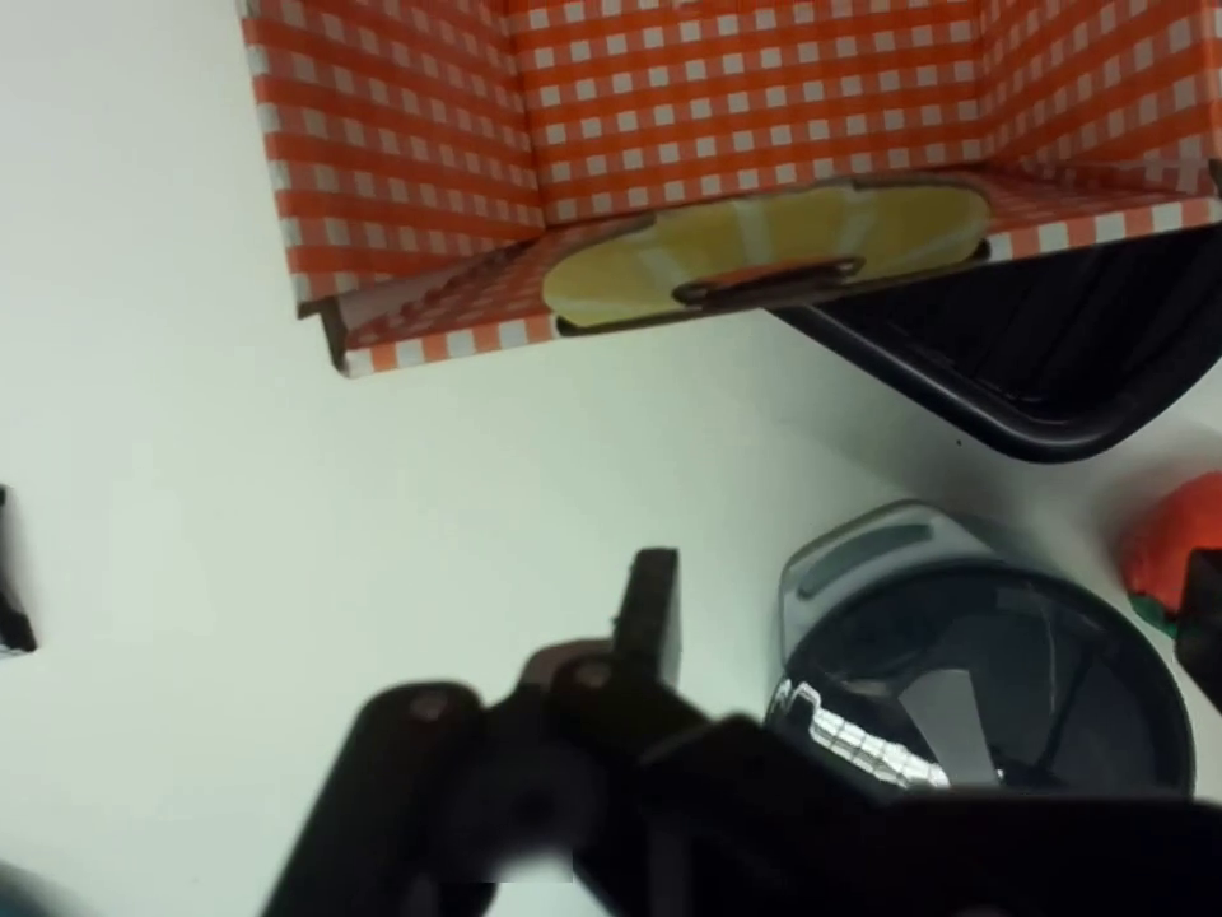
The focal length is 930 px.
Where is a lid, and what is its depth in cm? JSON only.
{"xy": [973, 679], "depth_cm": 23.9}
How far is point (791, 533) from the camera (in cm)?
31.9
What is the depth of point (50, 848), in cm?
34.8
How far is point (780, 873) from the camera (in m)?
0.08
